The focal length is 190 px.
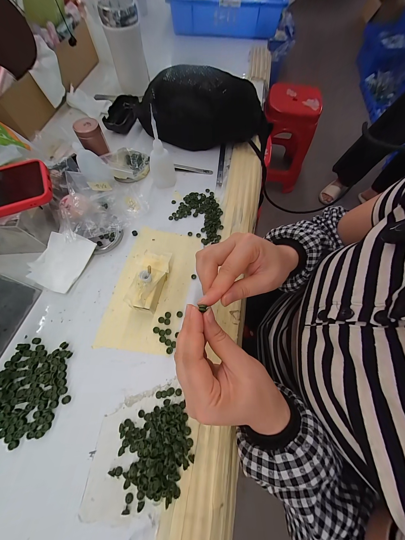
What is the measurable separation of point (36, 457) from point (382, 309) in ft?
1.283

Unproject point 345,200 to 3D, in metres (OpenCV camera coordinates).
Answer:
(1.047, -0.511, 1.384)

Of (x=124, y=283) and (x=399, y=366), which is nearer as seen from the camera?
(x=399, y=366)

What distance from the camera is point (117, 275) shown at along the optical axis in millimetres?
300

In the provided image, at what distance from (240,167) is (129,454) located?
489 millimetres

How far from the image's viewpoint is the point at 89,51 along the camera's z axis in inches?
20.91

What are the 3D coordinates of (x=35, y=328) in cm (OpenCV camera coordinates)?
(-23.5, 8.2, 26.7)

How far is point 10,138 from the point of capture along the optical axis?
32.2 centimetres

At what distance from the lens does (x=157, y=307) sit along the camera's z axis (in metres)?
0.281

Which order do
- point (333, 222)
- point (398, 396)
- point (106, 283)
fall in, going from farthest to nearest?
point (333, 222) > point (106, 283) > point (398, 396)

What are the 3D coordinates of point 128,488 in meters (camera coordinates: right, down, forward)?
(-0.080, 0.237, 0.205)

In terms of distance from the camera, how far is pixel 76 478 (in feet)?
0.682

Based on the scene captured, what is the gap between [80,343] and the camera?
258mm

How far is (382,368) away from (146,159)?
451 millimetres

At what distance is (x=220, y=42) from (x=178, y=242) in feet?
2.625

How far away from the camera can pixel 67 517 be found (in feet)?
0.646

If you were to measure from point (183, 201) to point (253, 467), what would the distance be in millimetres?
369

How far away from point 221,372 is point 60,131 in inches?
23.06

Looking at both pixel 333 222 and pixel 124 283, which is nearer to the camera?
pixel 124 283

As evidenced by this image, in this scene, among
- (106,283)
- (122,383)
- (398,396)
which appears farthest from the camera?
(106,283)

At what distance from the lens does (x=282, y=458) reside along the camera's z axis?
160 mm

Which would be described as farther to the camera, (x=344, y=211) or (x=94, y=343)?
(x=344, y=211)

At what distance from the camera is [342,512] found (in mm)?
176
